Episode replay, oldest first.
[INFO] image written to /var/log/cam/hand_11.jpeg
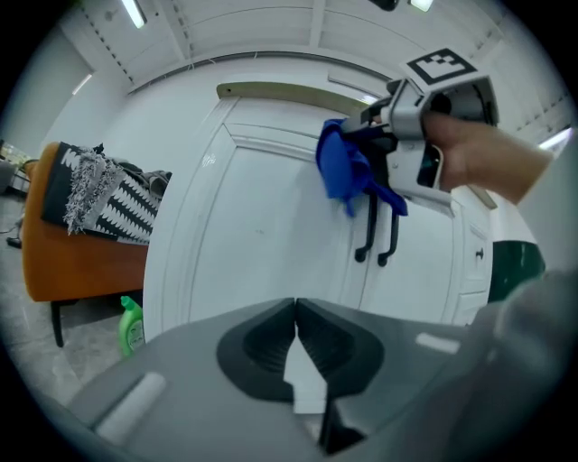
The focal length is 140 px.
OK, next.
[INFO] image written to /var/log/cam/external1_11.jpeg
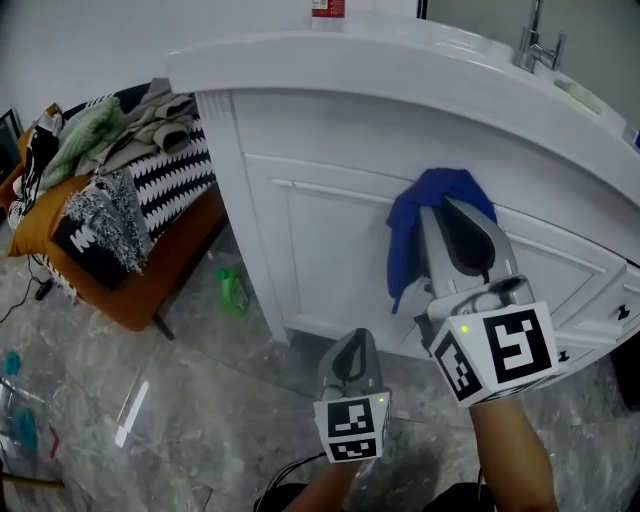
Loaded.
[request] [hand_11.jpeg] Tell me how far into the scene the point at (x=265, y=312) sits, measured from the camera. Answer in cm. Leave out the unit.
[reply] 7.7
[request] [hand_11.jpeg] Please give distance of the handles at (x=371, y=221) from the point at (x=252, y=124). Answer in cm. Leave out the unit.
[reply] 25.3
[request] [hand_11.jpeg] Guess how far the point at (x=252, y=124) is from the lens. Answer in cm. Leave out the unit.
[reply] 20.1
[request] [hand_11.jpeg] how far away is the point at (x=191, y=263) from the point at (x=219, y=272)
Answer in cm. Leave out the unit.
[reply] 4.3
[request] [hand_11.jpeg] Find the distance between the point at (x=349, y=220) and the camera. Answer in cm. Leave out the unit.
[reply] 18.8
